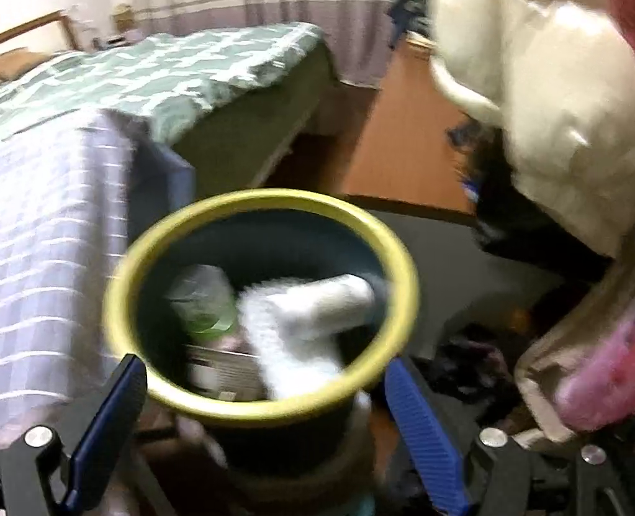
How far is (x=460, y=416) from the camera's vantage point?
85mm

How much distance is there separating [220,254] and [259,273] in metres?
0.046

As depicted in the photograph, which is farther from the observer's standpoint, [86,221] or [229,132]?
[229,132]

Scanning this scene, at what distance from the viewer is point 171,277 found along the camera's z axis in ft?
1.096

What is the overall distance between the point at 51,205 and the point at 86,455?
0.309 meters

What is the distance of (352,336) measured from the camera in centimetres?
35.0

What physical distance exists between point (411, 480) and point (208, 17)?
3.248 m

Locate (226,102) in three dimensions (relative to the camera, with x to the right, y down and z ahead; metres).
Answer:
(-0.258, -0.463, 1.043)

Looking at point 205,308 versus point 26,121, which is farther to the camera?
point 26,121

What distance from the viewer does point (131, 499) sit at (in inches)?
7.23

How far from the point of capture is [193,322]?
333mm

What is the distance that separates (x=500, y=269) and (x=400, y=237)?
17.7cm

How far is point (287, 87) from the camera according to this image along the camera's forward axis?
1.459m

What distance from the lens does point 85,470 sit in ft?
0.191

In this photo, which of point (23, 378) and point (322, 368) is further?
point (322, 368)

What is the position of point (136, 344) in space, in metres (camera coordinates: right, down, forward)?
(-0.128, 0.063, 0.247)

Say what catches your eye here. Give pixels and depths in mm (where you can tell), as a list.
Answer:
- bin [264, 411]: 198 mm
- white foam net [288, 346]
- white bottle [332, 306]: 324 mm
- clear jar [205, 303]

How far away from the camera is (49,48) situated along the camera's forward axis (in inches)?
81.68
